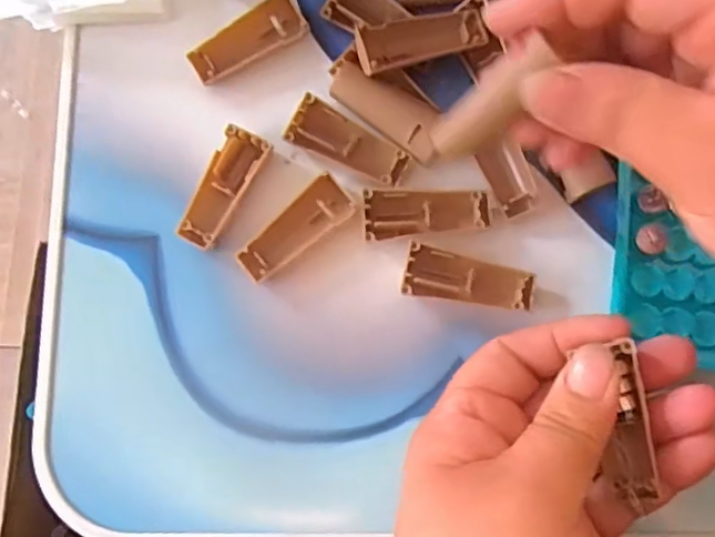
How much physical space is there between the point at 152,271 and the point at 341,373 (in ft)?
0.283

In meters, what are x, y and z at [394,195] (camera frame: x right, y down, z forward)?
(0.014, -0.028, 0.270)

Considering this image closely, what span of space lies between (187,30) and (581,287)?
0.196m

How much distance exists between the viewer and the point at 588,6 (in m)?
0.177

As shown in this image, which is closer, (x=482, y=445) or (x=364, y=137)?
(x=482, y=445)

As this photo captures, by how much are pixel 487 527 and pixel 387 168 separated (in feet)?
0.464

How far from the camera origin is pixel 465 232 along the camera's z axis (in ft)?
0.877

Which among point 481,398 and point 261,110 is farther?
point 261,110

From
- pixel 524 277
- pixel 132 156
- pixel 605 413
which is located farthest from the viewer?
pixel 132 156

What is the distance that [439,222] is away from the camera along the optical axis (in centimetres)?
26.8

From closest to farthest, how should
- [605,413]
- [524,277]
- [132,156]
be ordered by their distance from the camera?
1. [605,413]
2. [524,277]
3. [132,156]

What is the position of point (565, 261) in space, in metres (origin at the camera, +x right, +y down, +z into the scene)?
(0.081, -0.003, 0.269)

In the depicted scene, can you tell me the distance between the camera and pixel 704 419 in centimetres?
21.3

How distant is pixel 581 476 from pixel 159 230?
0.601 ft

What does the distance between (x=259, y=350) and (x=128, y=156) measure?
100 mm

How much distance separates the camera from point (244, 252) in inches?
10.62

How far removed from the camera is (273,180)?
28.0cm

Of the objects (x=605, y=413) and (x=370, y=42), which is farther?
(x=370, y=42)

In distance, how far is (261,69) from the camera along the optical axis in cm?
29.7

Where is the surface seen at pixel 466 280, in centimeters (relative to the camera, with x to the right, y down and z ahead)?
(4.1, 0.4, 26.2)

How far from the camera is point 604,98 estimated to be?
0.592ft

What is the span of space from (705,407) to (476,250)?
0.096 metres

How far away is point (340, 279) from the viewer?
0.897ft
